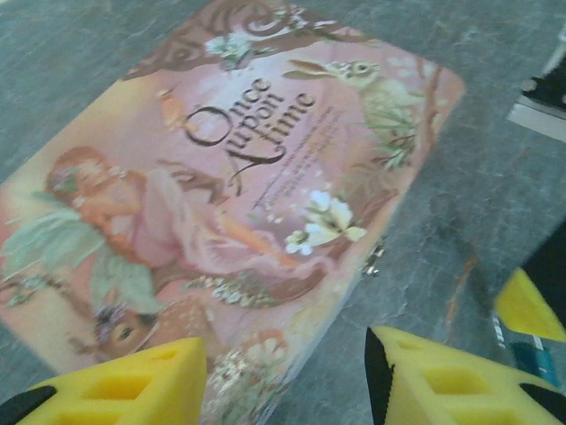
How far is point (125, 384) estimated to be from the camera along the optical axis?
0.07m

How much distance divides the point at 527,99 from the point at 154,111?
0.636 ft

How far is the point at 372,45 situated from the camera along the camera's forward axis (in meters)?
0.22

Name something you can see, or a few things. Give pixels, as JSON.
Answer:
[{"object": "small metal fitting", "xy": [372, 260]}]

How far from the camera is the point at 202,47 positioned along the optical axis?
0.22 metres

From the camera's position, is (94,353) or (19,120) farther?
(19,120)

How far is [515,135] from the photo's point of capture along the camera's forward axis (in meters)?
0.28

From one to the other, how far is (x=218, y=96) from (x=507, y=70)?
268 millimetres

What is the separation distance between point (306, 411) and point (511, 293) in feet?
0.43

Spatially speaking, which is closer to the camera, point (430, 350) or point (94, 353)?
point (430, 350)

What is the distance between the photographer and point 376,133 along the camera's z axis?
19.0 cm

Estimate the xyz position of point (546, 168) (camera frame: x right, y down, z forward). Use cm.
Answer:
(20.3, -3.4, 27.1)

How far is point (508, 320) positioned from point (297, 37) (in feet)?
0.67

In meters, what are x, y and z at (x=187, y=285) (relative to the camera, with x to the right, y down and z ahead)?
(-0.043, 0.033, 0.159)

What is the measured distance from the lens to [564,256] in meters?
0.15

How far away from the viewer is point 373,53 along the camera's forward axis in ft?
0.70

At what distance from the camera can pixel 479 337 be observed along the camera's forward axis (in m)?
0.22

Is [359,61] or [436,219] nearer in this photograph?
[359,61]
